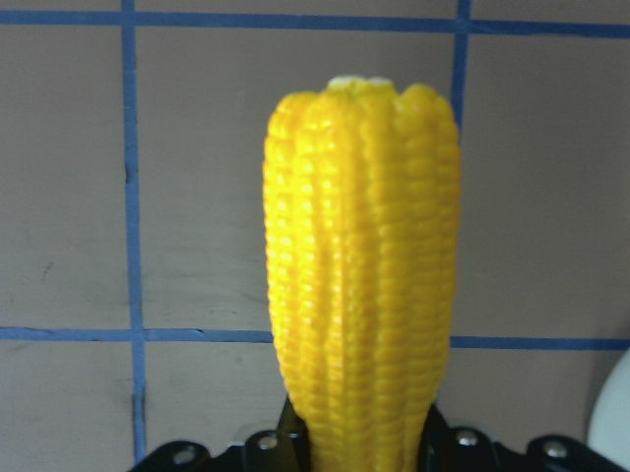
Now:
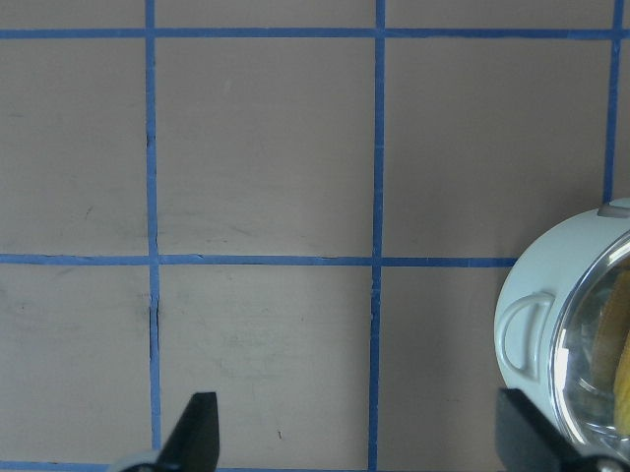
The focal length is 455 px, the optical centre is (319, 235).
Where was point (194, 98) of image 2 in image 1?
[193, 118]
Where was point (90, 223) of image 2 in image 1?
[48, 285]
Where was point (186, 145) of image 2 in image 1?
[181, 182]
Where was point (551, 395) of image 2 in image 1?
out of view
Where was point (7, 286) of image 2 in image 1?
out of view
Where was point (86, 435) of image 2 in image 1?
out of view
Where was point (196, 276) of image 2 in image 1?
[195, 357]
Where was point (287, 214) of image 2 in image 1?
hidden
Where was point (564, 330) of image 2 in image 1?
out of view
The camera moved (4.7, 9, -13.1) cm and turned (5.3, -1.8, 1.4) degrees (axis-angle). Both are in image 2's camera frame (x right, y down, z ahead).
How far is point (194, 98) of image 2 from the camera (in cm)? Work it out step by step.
Same point in image 1: (193, 118)
Lens distortion: small
Corrected for the turn = (193, 118) rotated by (-5.3, 1.8, -1.4) degrees = (208, 166)
Disparity in y = 166 - 98 = 68 px
Pixels from centre = 166 - 235 = -69 px
Depth = (focal length * move down - pixels from centre * move ahead) / disparity = (455 * 9 - (-69) * (-13.1)) / 68 = (4095 - 903.9) / 68 = 3191.1 / 68 = 46.9 cm
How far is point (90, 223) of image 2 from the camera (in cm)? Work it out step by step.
Same point in image 1: (48, 285)
Lens distortion: small
Corrected for the turn = (48, 285) rotated by (-5.3, 1.8, -1.4) degrees = (65, 333)
Disparity in y = 333 - 223 = 110 px
Pixels from centre = 333 - 235 = 98 px
Depth = (focal length * move down - pixels from centre * move ahead) / disparity = (455 * 9 - 98 * (-13.1)) / 110 = (4095 - (-1283.8)) / 110 = 5378.8 / 110 = 48.9 cm
